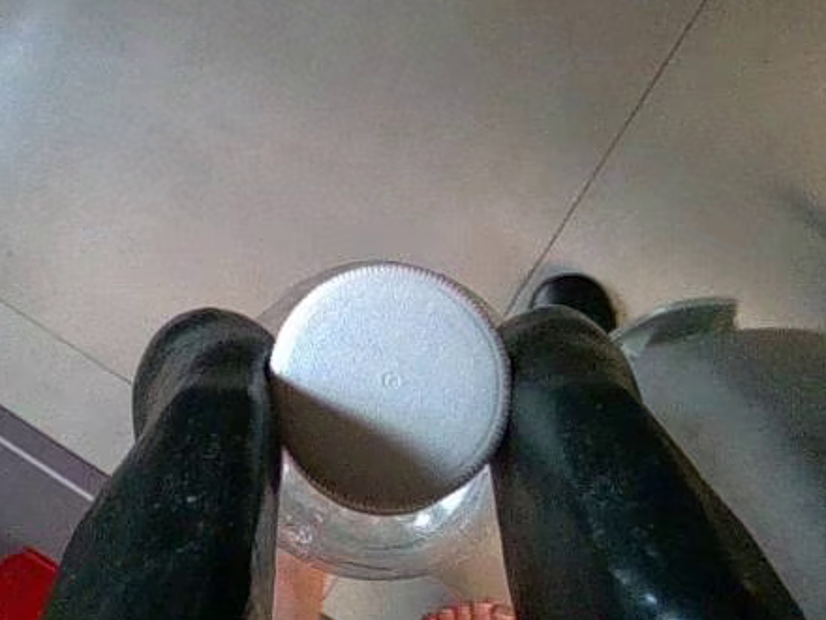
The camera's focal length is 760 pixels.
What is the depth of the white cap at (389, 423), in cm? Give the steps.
Physical span ~ 2.8 cm
Endpoints: (389, 265), (389, 511)
Apparent span = 511 - 265 = 246 px
Depth = focal length * physical span / apparent span = 760 * 2.8 / 246 = 8.7 cm
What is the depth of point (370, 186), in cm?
64.4
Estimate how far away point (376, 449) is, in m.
0.084
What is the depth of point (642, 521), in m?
0.060
